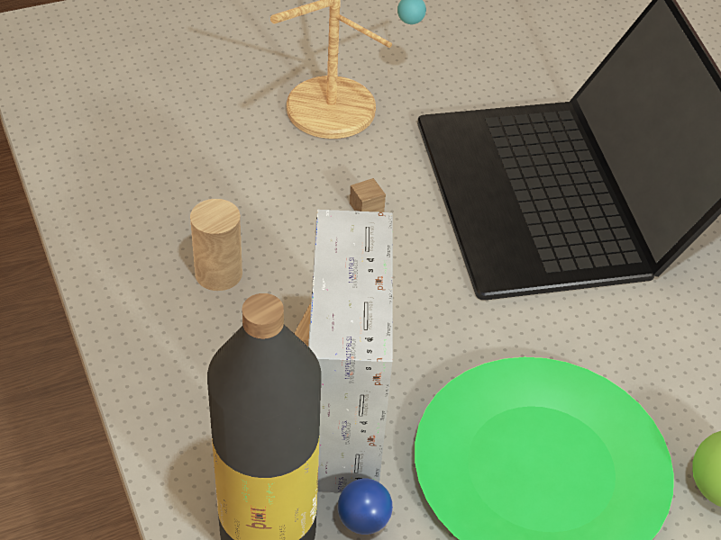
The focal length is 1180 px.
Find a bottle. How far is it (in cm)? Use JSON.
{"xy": [265, 427], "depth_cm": 88.6}
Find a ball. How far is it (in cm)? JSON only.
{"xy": [365, 506], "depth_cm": 104.8}
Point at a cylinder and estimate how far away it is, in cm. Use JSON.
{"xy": [216, 244], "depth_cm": 121.9}
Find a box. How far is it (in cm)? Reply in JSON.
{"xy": [351, 342], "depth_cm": 97.2}
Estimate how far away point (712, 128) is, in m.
1.273
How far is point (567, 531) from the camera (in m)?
1.088
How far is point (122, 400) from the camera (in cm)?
117.0
